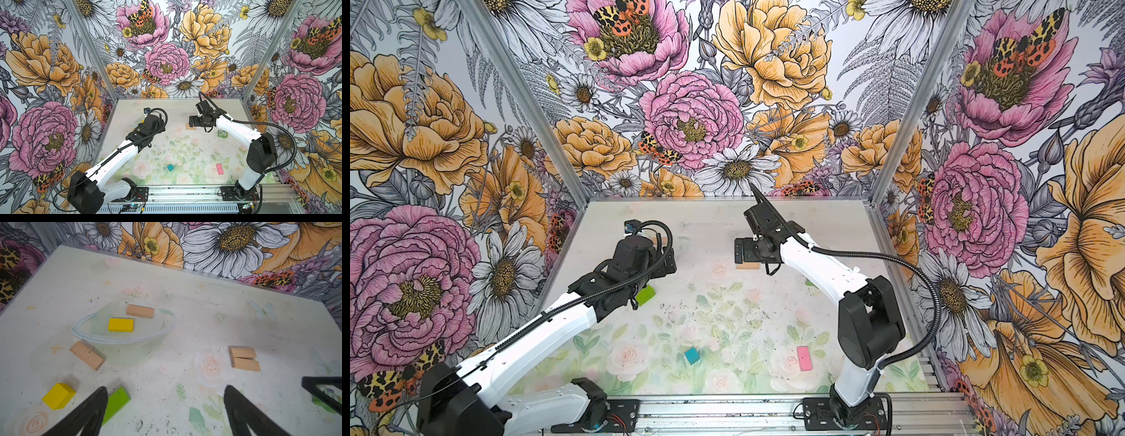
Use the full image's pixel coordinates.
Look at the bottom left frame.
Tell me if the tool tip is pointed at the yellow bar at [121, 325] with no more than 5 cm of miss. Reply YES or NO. NO
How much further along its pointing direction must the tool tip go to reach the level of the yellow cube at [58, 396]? It's 8.2 cm.
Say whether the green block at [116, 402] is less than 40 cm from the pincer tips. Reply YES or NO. YES
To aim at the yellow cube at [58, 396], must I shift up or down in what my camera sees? Go down to aim at the yellow cube at [58, 396].
